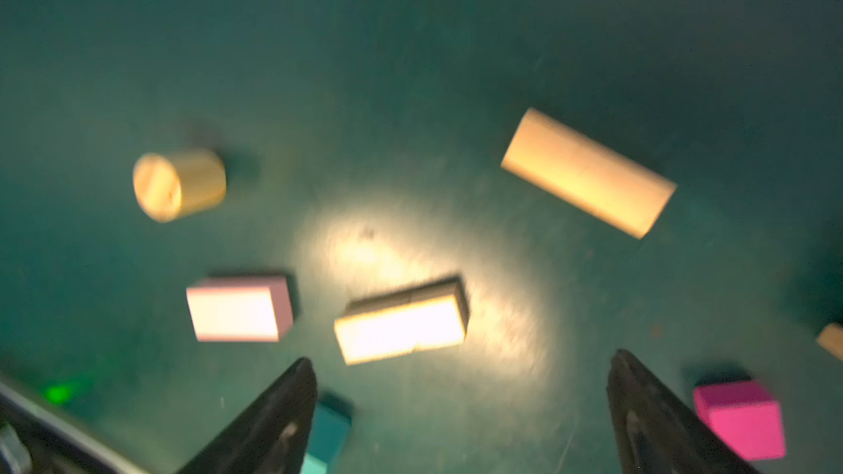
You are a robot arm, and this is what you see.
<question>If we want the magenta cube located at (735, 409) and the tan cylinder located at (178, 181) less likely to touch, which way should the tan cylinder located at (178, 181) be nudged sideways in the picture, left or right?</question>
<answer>left</answer>
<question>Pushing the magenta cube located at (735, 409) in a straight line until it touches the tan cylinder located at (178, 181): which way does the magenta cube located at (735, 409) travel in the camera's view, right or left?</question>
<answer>left</answer>
